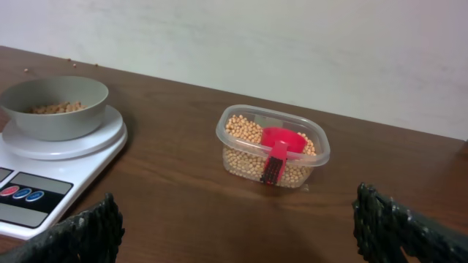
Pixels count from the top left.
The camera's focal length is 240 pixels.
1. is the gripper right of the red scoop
No.
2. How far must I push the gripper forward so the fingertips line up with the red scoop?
7.9in.
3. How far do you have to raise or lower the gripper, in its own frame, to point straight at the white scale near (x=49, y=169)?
Down 3.4in.
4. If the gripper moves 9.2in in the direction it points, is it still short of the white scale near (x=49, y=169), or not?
No.
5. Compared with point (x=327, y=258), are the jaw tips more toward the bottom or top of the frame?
Top.
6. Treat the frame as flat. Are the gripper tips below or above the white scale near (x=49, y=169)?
Below.
